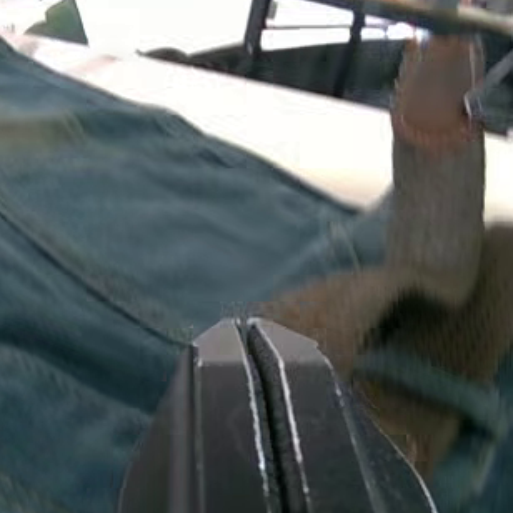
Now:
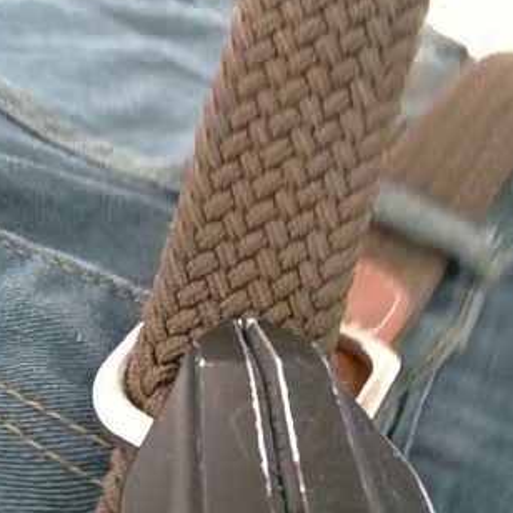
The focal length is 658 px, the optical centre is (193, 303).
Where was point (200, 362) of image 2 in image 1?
on the gripper
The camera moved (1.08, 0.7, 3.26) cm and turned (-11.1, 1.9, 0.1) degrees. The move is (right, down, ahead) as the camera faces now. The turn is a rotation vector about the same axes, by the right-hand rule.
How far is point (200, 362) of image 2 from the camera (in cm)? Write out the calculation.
Match in image 1: it moves with the camera, so can't triangulate
Depth ≈ 7.6 cm
